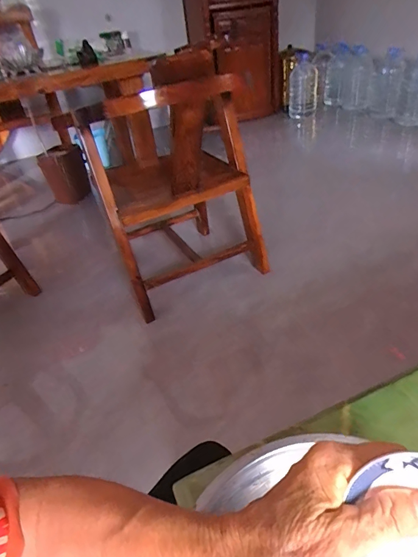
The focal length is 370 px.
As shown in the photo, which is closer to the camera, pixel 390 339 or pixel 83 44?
pixel 390 339

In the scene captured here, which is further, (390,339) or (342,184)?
(342,184)

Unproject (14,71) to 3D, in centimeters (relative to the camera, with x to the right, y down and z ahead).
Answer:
(-105.1, -111.7, 201.3)

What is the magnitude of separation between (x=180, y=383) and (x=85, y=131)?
79.4 centimetres

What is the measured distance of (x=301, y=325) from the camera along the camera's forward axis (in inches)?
50.28

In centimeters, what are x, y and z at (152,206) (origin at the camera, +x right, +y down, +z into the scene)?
(-19.2, -24.3, 125.5)

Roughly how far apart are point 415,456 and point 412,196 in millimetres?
2266

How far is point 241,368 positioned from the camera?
107.3 centimetres

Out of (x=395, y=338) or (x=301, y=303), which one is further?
(x=301, y=303)

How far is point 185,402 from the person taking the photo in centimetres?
103.4

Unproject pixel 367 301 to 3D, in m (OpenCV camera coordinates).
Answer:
(0.550, 0.082, 1.296)

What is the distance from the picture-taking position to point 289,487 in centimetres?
19.6

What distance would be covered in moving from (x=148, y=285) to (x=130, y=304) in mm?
197

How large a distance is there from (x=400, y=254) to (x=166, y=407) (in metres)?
1.113

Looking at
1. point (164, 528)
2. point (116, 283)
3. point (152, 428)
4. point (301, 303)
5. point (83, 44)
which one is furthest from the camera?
point (83, 44)

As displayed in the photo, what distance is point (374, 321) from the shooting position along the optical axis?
1208 millimetres

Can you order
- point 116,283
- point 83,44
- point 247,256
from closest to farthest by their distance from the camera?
point 247,256 < point 116,283 < point 83,44

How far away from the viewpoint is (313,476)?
19.3cm

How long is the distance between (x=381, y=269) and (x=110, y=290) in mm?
1131

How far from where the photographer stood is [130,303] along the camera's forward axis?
1.527 m

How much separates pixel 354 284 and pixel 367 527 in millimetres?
1293

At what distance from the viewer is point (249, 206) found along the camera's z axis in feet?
4.547

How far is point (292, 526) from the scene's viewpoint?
181mm
